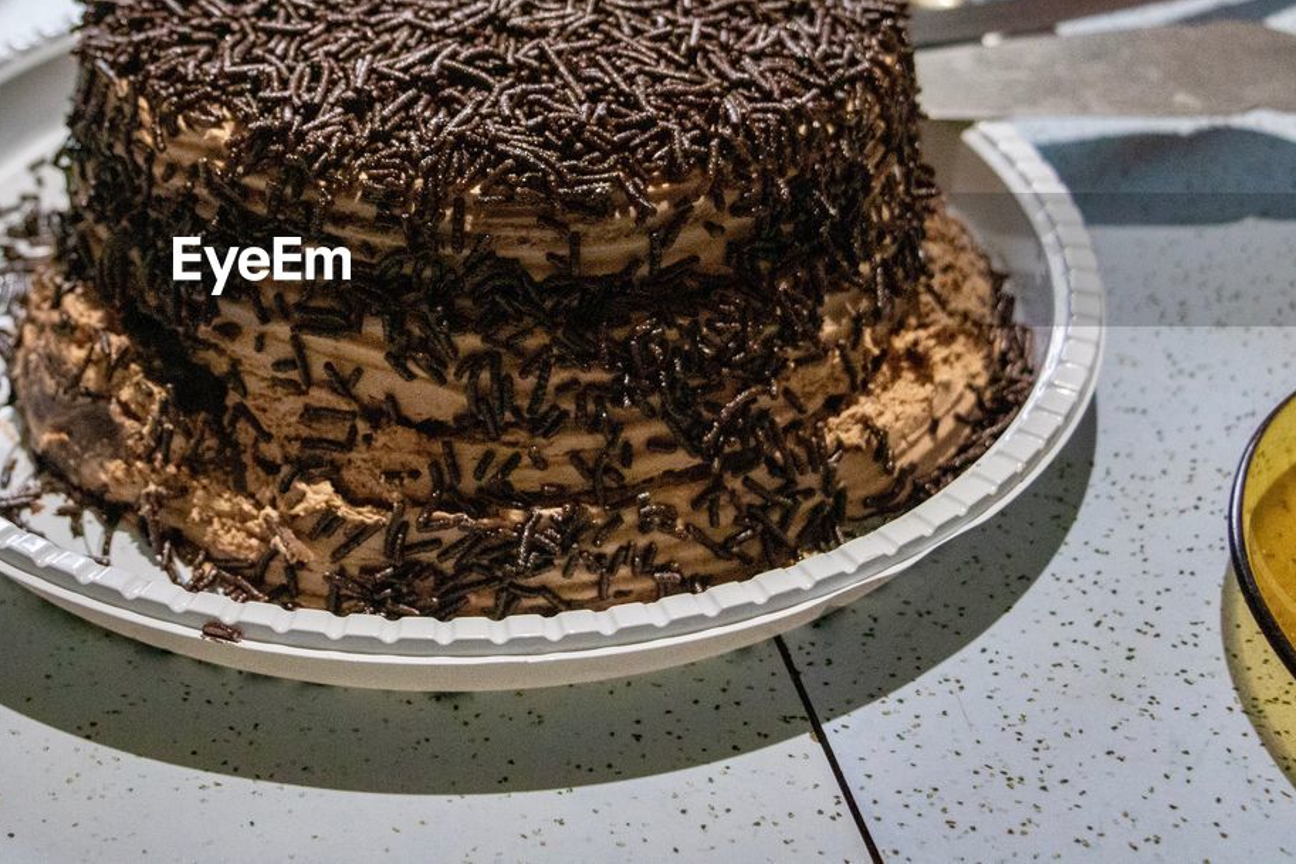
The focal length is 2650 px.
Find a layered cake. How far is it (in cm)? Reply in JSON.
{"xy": [506, 247], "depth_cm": 55.3}
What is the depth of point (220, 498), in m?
0.591
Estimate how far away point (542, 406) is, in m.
0.566
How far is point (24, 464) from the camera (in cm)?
62.6
